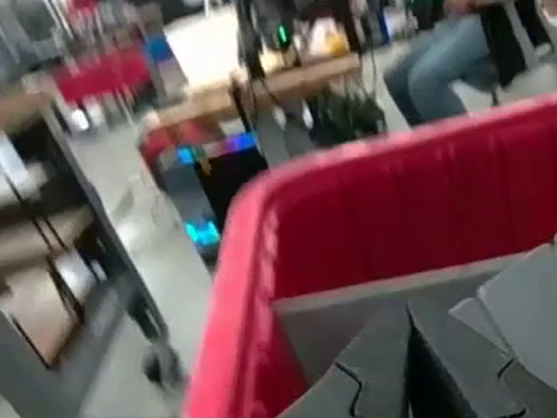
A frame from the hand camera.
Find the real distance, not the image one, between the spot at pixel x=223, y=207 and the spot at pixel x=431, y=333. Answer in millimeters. 2223mm.
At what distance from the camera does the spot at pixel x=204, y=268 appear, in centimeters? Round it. 251cm.
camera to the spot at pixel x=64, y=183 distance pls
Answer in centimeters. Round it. 157cm.
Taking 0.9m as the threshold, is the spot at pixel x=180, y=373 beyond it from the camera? Yes.
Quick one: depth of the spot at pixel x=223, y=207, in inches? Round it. 90in.
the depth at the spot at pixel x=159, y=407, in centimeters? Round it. 173cm.
